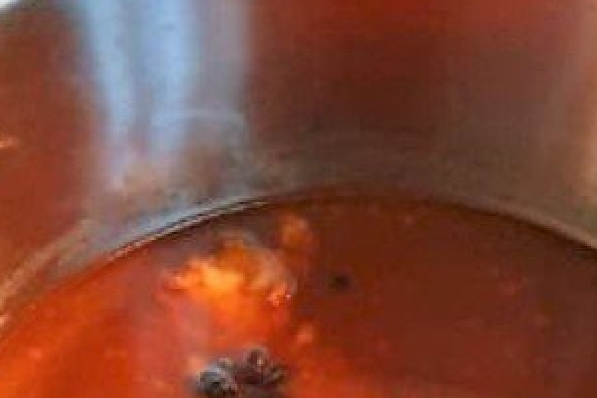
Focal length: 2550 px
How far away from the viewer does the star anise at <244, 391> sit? ~71.2 cm
